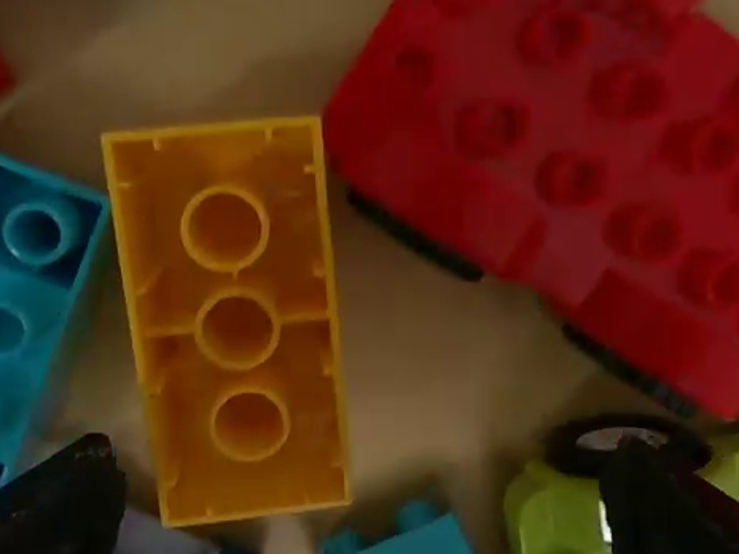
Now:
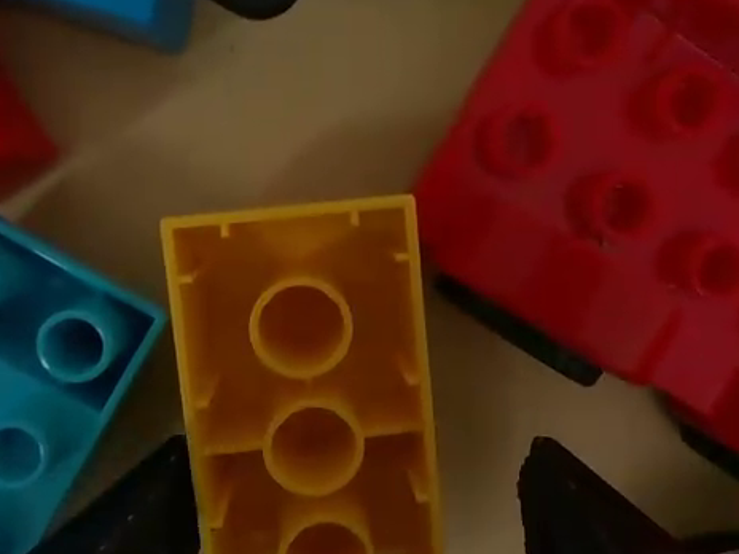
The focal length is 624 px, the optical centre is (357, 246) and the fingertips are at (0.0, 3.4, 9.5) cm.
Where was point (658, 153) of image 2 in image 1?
[536, 82]
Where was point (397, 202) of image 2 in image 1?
[305, 122]
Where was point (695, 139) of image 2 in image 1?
[564, 70]
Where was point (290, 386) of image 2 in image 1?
[217, 278]
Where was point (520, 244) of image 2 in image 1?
[414, 161]
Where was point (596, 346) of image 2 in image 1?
[472, 248]
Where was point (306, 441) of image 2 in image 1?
[235, 325]
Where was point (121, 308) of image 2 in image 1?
[74, 199]
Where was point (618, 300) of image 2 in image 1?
[495, 208]
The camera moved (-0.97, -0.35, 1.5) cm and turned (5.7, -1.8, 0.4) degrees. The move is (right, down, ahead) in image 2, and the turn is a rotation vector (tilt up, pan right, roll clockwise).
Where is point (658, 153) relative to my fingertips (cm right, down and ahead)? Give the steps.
Same point in image 1: (536, 82)
Lens distortion: small
Corrected for the turn = (536, 82) rotated by (-5.7, 1.8, -0.4) degrees = (552, 144)
Disparity in x = 552 − 658 = -106 px
Pixels from centre = 552 − 357 = 195 px
Depth = (focal length × move right − pixels from centre × move ahead) / disparity = (624 × (-0.97) − 195 × 1.5) / (-106) = (-605.28 − 292.5) / (-106) = -897.78 / (-106) = 8.5 cm
Right of the camera = (x − centre x) × depth / focal length = (658 − 357) × 8.5 / 624 = 4.1 cm
Down from the camera = (y − centre y) × depth / focal length = (153 − 246) × 8.5 / 624 = -1.3 cm
From the fingertips = (right, down, depth) − fingertips = (4.1, -1.3, 8.5) − (0.0, 3.4, 9.5) = (4.1, -4.7, -1.0) cm
Would the fingertips close on that exact spot? no
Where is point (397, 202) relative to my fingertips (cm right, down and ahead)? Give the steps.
Same point in image 1: (305, 122)
Lens distortion: small
Corrected for the turn = (305, 122) rotated by (-5.7, 1.8, -0.4) degrees = (325, 186)
Disparity in x = 325 − 397 = -72 px
Pixels from centre = 325 − 357 = -32 px
Depth = (focal length × move right − pixels from centre × move ahead) / disparity = (624 × (-0.97) − (-32) × 1.5) / (-72) = (-605.28 − (-48)) / (-72) = -557.28 / (-72) = 7.7 cm
Right of the camera = (x − centre x) × depth / focal length = (397 − 357) × 7.7 / 624 = 0.5 cm
Down from the camera = (y − centre y) × depth / focal length = (202 − 246) × 7.7 / 624 = -0.5 cm
From the fingertips = (right, down, depth) − fingertips = (0.5, -0.5, 7.7) − (0.0, 3.4, 9.5) = (0.5, -3.9, -1.8) cm
Would the fingertips close on that exact spot? no
